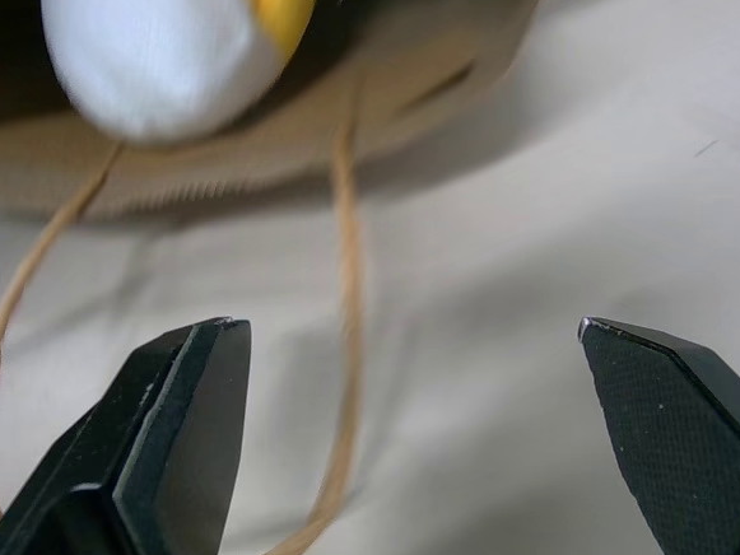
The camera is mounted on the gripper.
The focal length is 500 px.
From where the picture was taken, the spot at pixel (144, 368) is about 2.7 inches away.
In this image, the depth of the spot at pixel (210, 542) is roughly 2.8 inches.
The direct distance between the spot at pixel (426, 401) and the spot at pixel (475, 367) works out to 0.6 inches.
